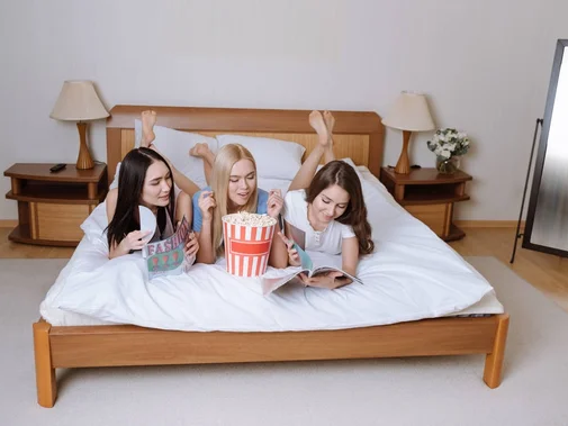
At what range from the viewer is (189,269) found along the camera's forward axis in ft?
7.70

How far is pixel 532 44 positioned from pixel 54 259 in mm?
3202

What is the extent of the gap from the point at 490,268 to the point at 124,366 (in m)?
2.16

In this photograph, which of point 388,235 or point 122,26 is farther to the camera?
point 122,26

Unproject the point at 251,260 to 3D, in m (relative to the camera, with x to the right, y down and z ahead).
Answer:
(-0.11, 0.16, 2.23)

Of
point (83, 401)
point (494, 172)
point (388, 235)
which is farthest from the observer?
point (494, 172)

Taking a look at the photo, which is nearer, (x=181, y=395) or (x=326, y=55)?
(x=181, y=395)

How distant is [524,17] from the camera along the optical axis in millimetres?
4131

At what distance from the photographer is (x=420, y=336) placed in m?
2.31

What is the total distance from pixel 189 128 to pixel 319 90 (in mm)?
842

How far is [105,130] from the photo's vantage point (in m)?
3.94

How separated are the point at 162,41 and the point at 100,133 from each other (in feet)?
2.18

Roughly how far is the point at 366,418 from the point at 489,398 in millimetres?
487

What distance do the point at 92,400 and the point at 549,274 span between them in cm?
256

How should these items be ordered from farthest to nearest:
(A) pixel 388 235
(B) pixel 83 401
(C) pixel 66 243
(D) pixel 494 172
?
(D) pixel 494 172, (C) pixel 66 243, (A) pixel 388 235, (B) pixel 83 401

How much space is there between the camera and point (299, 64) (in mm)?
3987

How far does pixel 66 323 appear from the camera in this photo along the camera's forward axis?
7.10 feet

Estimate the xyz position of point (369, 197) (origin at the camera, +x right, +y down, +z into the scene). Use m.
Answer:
(0.44, -0.08, 3.35)

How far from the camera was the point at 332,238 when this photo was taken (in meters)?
2.51

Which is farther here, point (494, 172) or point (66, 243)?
point (494, 172)

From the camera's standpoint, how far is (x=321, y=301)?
2262mm

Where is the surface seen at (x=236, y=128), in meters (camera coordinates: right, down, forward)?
(-0.28, -0.50, 3.88)

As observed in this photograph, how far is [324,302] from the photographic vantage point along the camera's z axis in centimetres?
226
